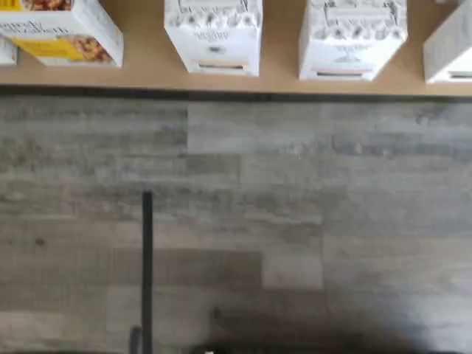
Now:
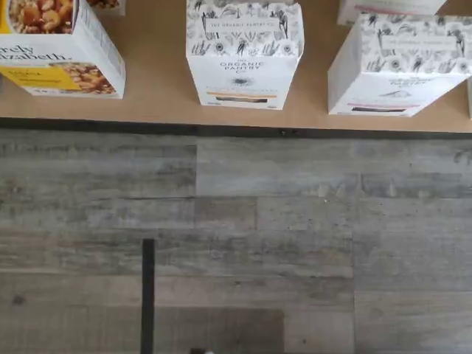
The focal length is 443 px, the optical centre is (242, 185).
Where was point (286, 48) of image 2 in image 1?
[247, 20]
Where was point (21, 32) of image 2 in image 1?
[30, 9]
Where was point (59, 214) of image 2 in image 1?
[72, 169]
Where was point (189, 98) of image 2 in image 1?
[178, 65]
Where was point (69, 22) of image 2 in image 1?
[69, 1]
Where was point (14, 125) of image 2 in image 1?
[32, 92]
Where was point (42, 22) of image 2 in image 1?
[47, 1]
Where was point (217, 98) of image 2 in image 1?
[199, 65]
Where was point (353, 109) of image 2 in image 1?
[317, 74]
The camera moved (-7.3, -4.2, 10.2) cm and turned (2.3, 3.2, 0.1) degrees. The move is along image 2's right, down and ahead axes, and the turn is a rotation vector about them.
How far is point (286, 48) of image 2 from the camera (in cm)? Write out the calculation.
Match in image 1: (247, 20)
Lens distortion: small
With the camera's turn undone = (247, 20) rotated by (-2.3, -3.2, -0.1) degrees = (222, 40)
Shift in x = 222 - 286 = -64 px
Pixels from centre = 222 - 242 = -20 px
Depth = (focal length * move right - pixels from centre * move ahead) / shift = (443 * (-7.3) - (-20) * 10.2) / (-64) = (-3233.9 - (-204)) / (-64) = -3029.9 / (-64) = 47.3 cm
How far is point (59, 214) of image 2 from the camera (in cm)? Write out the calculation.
Match in image 1: (72, 169)
Lens distortion: small
With the camera's turn undone = (72, 169) rotated by (-2.3, -3.2, -0.1) degrees = (43, 187)
Shift in y = 187 - 214 = -27 px
Pixels from centre = 187 - 185 = 2 px
Depth = (focal length * move down - pixels from centre * move ahead) / shift = (443 * (-4.2) - 2 * 10.2) / (-27) = (-1860.6 - 20.4) / (-27) = -1881 / (-27) = 69.7 cm
